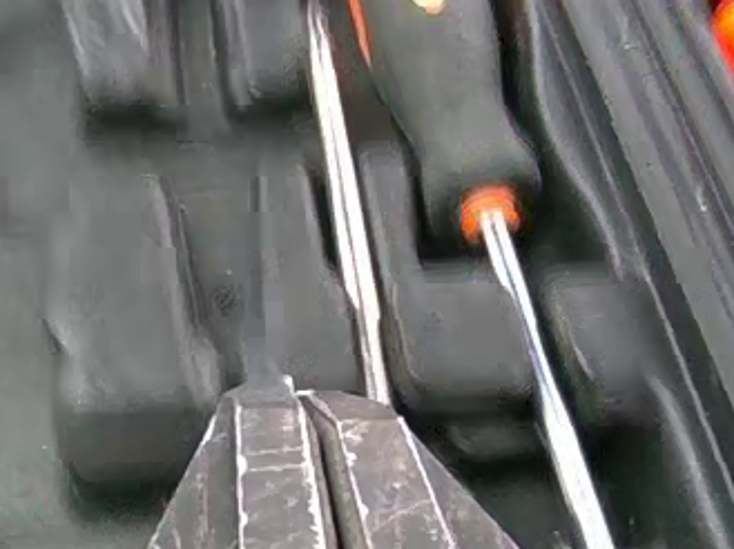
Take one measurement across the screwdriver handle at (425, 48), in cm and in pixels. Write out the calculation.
True size ~ 2.2 cm
Edges: (369, 64), (496, 30)
Size in the image = sqrt((496 - 369)**2 + (64 - 30)**2) = 131 px
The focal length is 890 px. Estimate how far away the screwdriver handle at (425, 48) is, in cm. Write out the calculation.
Distance from the camera = focal length * true size / size in the image = 890 * 2.2 / 131 = 14.9 cm
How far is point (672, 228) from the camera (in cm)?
12.3
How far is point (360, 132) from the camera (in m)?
0.151
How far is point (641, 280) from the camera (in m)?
0.125
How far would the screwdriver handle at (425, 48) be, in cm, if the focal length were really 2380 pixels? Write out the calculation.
Distance from the camera = focal length * true size / size in the image = 2380 * 2.2 / 131 = 40.0 cm
